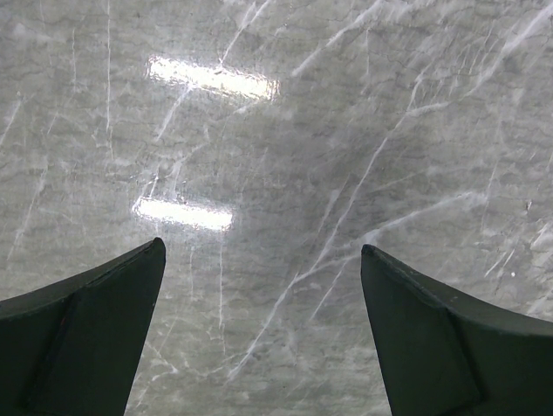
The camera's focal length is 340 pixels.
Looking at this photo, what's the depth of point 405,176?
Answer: 9.7 inches
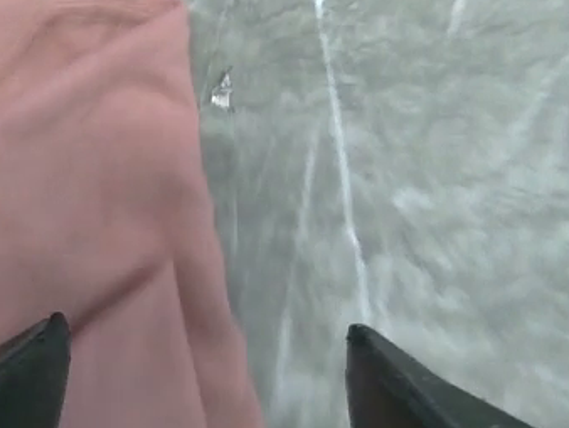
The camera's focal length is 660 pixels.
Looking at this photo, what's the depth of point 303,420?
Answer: 9.5 inches
